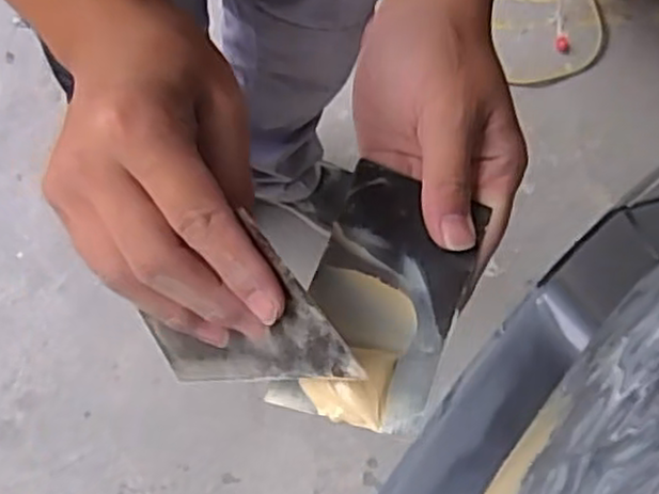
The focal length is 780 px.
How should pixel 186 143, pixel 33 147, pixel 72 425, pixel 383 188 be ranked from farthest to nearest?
pixel 33 147
pixel 72 425
pixel 383 188
pixel 186 143

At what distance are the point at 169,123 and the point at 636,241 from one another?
0.363 metres

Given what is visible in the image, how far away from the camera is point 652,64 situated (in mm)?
1268

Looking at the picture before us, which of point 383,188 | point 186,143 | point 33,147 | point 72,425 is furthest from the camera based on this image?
point 33,147

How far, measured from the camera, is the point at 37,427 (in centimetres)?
110.8

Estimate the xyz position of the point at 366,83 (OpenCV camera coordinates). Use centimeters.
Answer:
(1.8, -7.7, 37.3)

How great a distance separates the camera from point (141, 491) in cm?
108.7

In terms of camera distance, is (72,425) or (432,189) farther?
(72,425)

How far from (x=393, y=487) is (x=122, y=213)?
370 millimetres

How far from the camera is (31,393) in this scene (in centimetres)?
111.7

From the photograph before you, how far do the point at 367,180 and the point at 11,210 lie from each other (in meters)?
0.971

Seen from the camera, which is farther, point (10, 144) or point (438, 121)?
point (10, 144)

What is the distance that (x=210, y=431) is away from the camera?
3.629 ft

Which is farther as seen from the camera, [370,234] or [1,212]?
[1,212]

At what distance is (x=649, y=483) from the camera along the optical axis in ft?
0.878

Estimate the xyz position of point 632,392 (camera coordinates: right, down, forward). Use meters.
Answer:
(0.132, 0.063, 0.346)

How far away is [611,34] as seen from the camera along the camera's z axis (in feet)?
4.175

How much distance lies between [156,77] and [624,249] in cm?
36.9

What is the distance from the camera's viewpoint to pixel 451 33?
1.135 ft

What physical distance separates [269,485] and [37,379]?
372 mm

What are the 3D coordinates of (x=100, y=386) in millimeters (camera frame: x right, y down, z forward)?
(-332, 203, 1119)

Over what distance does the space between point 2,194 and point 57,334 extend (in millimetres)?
252

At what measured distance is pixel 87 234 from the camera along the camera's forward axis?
0.990ft
